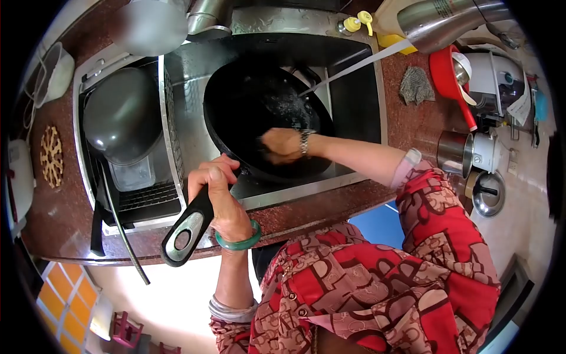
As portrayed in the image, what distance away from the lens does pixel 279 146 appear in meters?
0.317

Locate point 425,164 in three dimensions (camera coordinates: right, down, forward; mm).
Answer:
(212, -18, 211)

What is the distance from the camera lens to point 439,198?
0.163 meters

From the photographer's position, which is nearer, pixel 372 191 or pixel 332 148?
pixel 332 148

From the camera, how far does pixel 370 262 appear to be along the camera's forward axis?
0.591 feet

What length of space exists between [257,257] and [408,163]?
49.1cm

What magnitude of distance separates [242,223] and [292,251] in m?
0.214

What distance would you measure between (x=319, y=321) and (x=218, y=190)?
0.171 meters

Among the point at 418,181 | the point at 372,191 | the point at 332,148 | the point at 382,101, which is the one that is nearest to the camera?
the point at 418,181

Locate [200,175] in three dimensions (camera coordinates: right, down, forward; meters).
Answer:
(-0.092, -0.001, 0.186)

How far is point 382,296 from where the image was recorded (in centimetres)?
13.4

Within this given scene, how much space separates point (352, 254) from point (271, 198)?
0.616 ft

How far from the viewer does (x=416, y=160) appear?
220mm

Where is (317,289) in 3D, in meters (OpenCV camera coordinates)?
(0.042, 0.139, 0.191)

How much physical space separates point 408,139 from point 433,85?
25.4 centimetres

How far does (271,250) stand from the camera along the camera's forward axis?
530 mm

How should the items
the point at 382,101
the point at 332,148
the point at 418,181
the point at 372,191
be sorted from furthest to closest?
1. the point at 372,191
2. the point at 382,101
3. the point at 332,148
4. the point at 418,181

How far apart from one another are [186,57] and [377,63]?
489 mm

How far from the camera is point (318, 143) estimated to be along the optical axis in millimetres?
293

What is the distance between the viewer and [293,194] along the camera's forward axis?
36.0cm

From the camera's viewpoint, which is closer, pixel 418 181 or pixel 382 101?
pixel 418 181

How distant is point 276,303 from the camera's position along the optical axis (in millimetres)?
210
